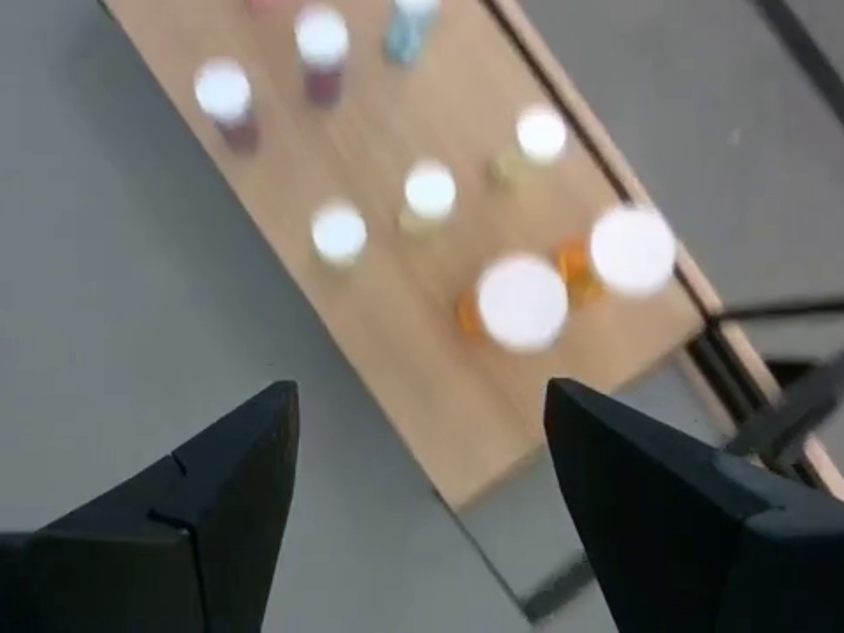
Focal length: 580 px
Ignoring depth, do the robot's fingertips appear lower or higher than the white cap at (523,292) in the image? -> Lower.
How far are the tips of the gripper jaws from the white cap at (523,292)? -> Roughly 7.2in.
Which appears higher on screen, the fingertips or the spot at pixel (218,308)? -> The spot at pixel (218,308).
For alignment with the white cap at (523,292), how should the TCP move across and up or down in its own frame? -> Right: 2.3in, then down: 1.2in.
